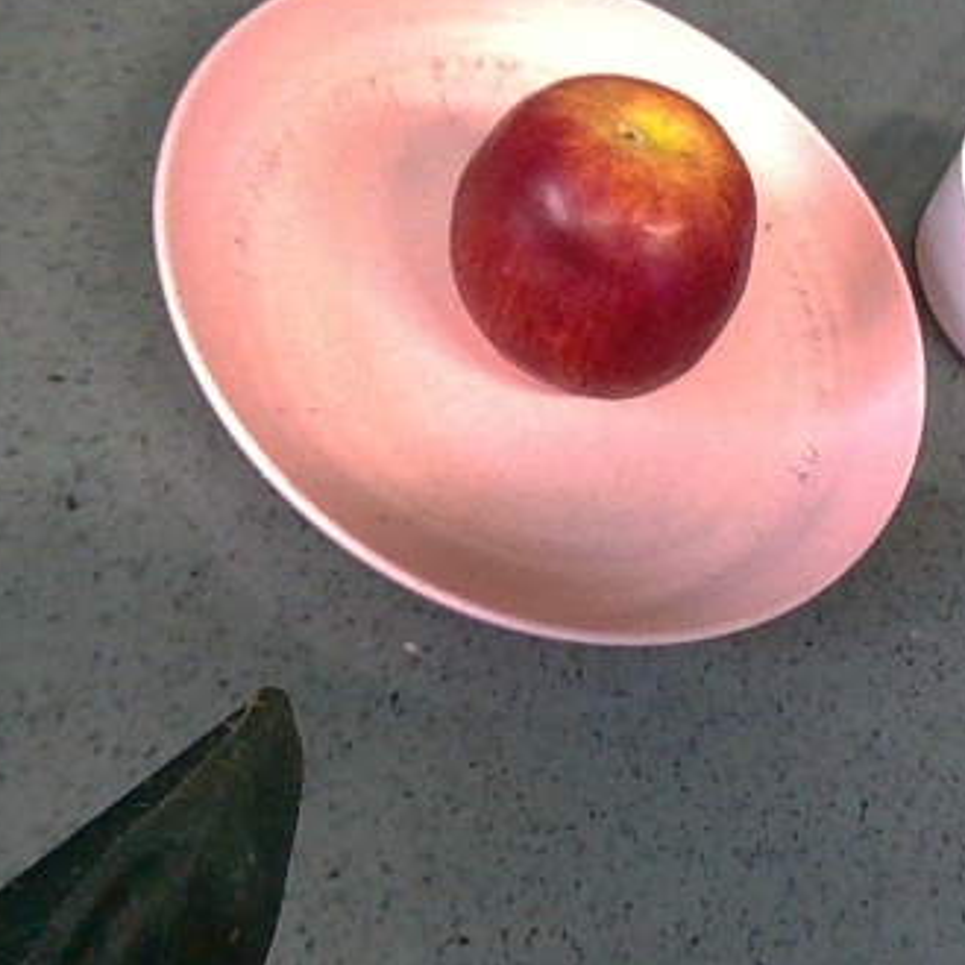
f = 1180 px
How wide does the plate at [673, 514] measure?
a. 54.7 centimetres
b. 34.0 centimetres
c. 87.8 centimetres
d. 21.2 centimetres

d.

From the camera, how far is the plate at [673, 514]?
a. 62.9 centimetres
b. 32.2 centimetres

b.

